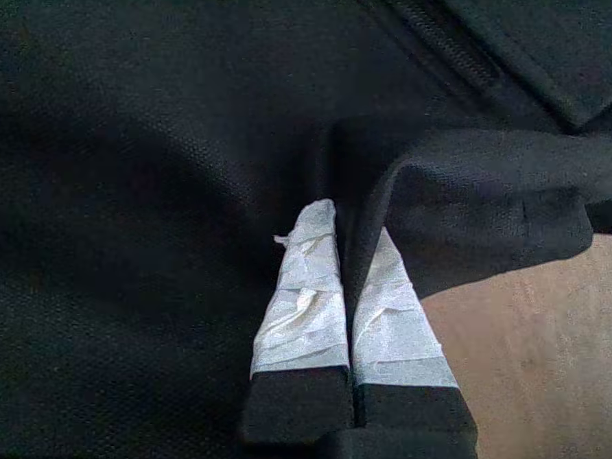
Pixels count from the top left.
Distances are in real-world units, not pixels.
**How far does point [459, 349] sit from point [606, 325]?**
~0.160 m

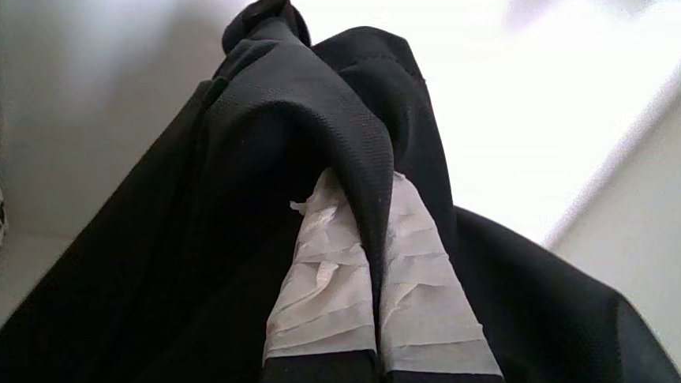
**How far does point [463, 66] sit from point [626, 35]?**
~0.137 m

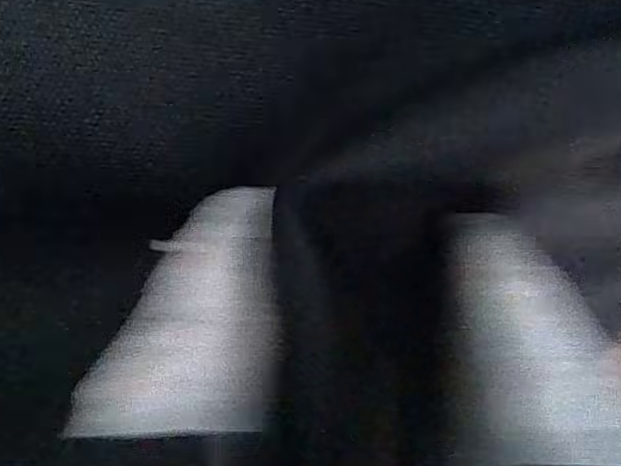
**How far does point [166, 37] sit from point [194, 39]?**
~0.004 m

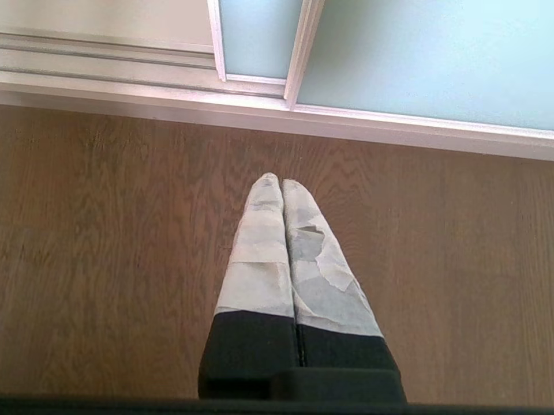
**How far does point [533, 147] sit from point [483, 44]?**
~0.324 m

